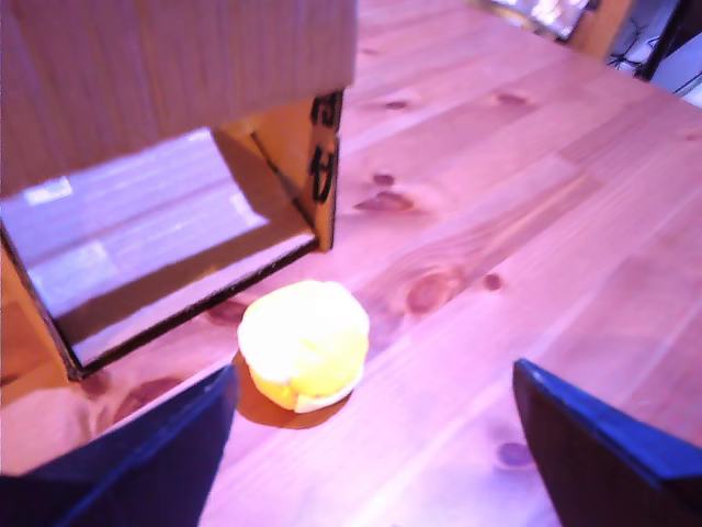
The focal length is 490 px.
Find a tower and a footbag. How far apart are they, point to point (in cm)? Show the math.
Tower: at (166, 121), depth ≈ 17.4 cm
Footbag: at (304, 340), depth ≈ 20.3 cm
Gap in the image plane ≈ 9.3 cm
Depth gap = 20.3 - 17.4 = 2.9 cm
Distance = √(gap in the image plane² + depth gap²) = √(9.3² + 2.9²) = 9.7 cm
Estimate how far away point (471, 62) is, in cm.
48.8
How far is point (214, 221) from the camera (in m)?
0.266
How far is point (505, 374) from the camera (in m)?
0.247
